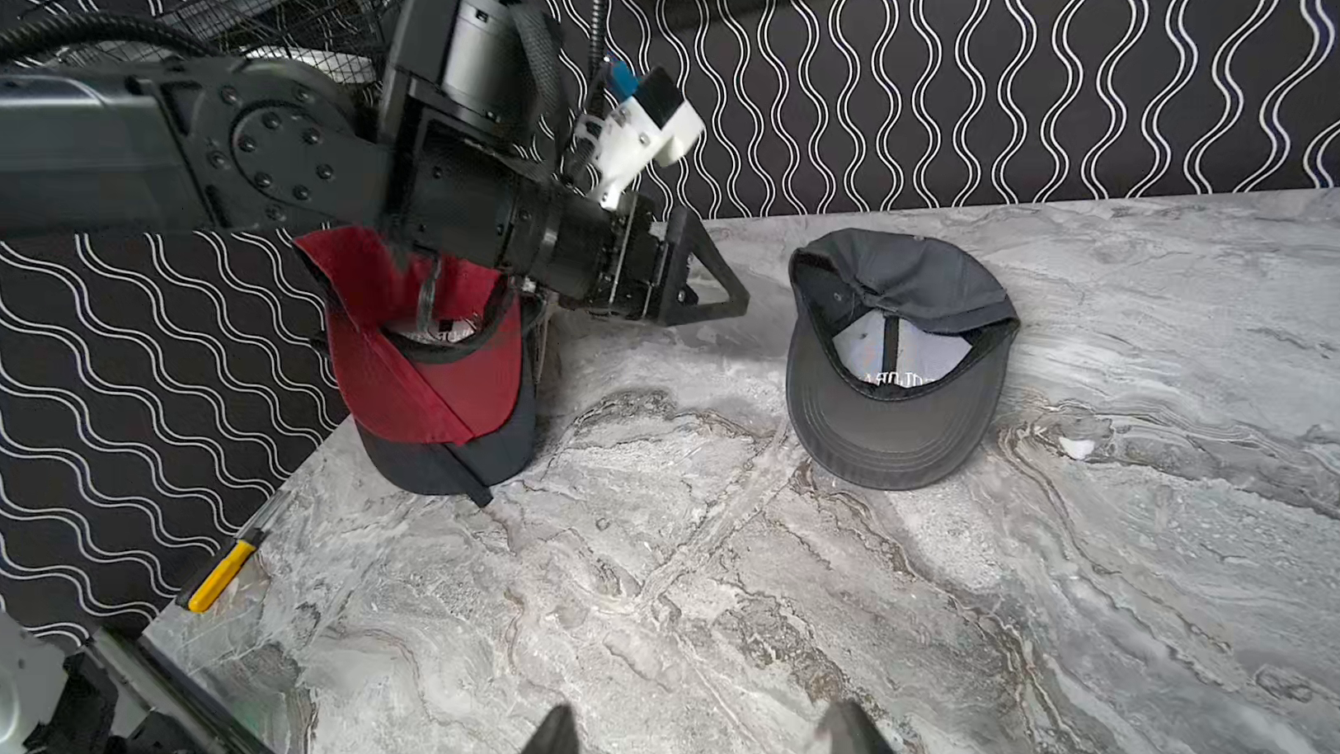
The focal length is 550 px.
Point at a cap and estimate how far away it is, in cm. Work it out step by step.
Position in the image: (889, 415)
Edge pixels: (788, 357), (1006, 363)
Apparent size = sqrt((1006 - 788)^2 + (363 - 357)^2) = 218 px
Physical size ≈ 16.9 cm
Distance from the camera = focal length * physical size / apparent size = 550 * 16.9 / 218 = 42.6 cm
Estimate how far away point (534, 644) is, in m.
0.43
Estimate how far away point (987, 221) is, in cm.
60.7
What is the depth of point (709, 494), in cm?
47.3
